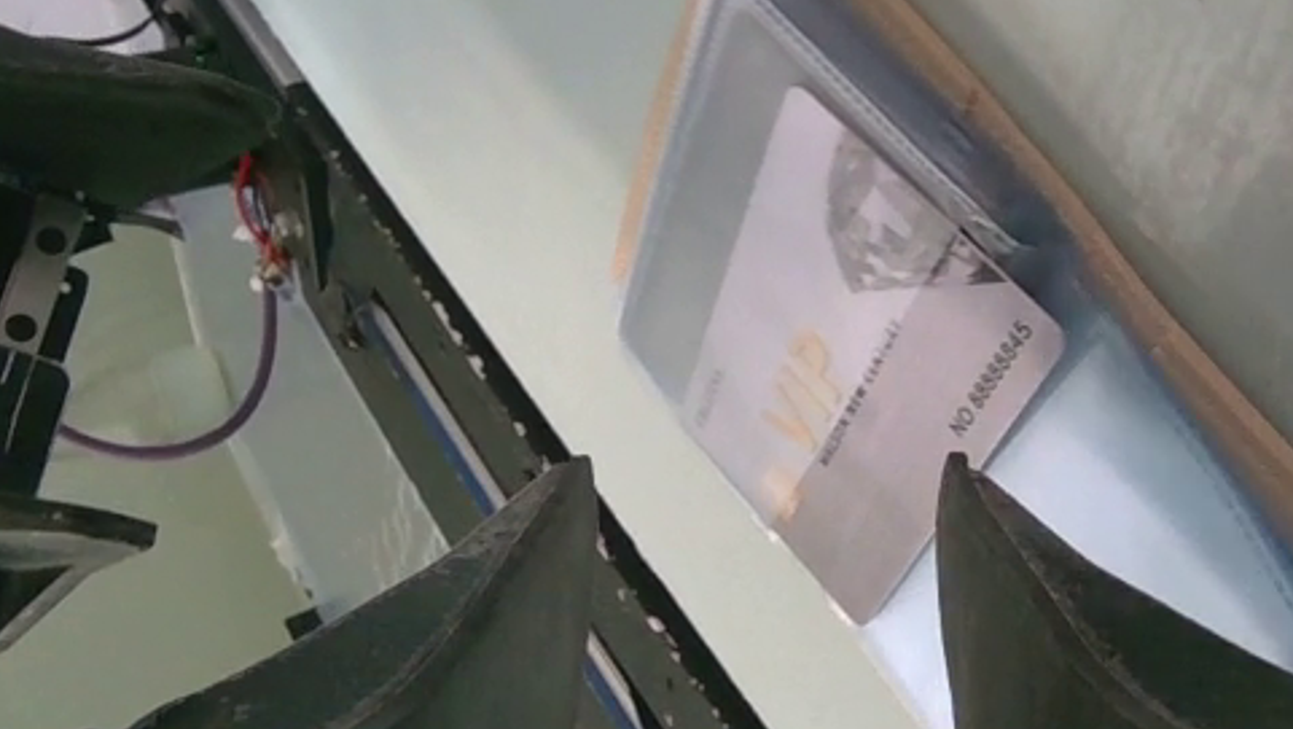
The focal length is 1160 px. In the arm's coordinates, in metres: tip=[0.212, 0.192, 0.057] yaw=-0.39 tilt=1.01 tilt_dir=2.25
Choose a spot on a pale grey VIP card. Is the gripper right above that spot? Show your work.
Pale grey VIP card: at (880, 353)
Spot straight below the gripper: (949, 412)
Error right in the image ≈ -0.013 m
Error up in the image ≈ 0.005 m
Image right, in the arm's axes = (cos(yaw), sin(yaw)) = (cos(-0.39), sin(-0.39)) = (0.925, -0.380)
Image up, in the arm's axes = (-sin(yaw), cos(yaw)) = (0.380, 0.925)
Move = error right × image right + error up × image up = -0.013 × (0.925, -0.380) + 0.005 × (0.380, 0.925) = (-0.010, 0.010) m
Target = tip + move = (0.212, 0.192) + (-0.010, 0.010) = (0.202, 0.202) m
Distance to move = √((-0.010)² + 0.010²) = 0.014 m
Lined up (within 0.02 m)? 0.014 < 0.02, so yes
